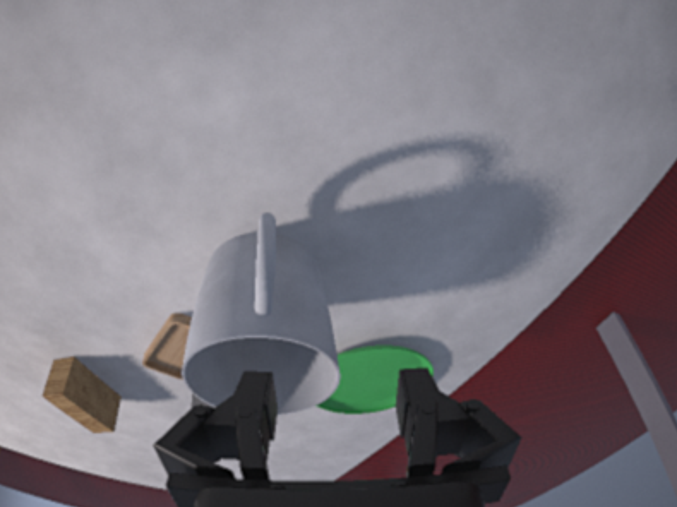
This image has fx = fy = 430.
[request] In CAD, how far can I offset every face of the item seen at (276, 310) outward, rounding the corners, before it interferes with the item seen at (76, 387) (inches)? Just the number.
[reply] 7.7
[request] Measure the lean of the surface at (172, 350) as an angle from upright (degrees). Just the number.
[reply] 90
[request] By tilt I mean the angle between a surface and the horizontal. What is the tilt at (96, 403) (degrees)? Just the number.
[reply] 90
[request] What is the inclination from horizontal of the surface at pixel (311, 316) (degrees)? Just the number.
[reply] 87
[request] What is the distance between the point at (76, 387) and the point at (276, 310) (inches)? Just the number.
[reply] 11.4
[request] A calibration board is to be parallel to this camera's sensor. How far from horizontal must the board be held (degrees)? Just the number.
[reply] 43
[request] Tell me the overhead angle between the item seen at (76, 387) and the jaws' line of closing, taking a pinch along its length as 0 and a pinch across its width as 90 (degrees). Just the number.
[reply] 75
